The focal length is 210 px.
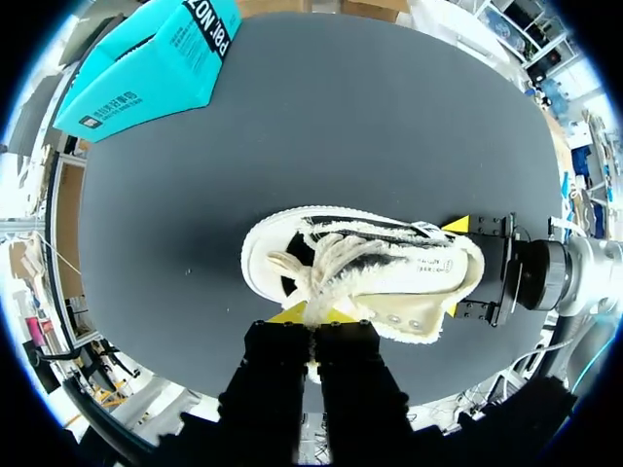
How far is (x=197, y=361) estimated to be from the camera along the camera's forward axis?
8.85 inches

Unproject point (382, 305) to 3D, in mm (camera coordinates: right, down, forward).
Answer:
(61, 69, 168)

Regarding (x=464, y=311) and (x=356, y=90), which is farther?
(x=356, y=90)

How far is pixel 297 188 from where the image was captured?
0.222 metres

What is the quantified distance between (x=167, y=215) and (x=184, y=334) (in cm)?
17.0

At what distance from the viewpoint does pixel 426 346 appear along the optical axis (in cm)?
22.2

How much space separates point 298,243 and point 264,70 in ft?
0.809

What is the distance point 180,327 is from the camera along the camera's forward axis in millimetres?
224

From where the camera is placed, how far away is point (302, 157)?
0.222m

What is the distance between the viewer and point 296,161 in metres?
0.222

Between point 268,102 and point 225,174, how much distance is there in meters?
0.107

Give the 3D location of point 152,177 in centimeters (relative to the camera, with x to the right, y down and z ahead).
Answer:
(-23.3, -7.4, 22.4)

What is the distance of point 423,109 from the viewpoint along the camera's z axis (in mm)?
219

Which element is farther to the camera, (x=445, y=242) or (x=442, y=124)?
(x=442, y=124)

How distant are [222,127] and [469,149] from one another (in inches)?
13.55

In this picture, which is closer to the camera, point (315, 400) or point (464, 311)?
point (464, 311)

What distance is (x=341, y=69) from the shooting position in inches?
8.68

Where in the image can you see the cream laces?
(322, 268)
